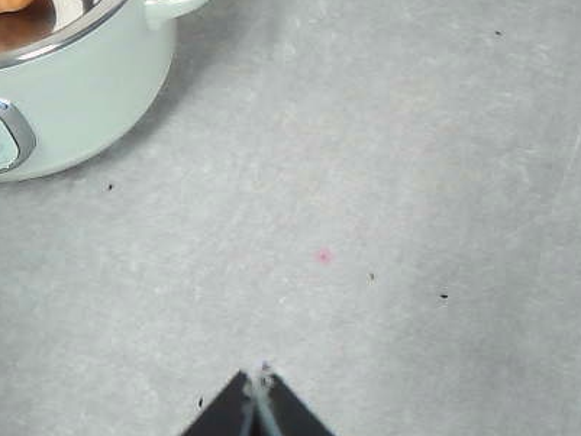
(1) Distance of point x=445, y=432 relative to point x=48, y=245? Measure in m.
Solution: 0.295 m
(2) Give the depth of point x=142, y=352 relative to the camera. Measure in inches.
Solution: 16.6 in
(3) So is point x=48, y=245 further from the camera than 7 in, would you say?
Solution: yes
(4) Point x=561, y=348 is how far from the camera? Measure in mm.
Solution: 467 mm
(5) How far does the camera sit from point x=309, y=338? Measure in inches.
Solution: 17.4 in
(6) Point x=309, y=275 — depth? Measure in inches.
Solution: 18.2 in
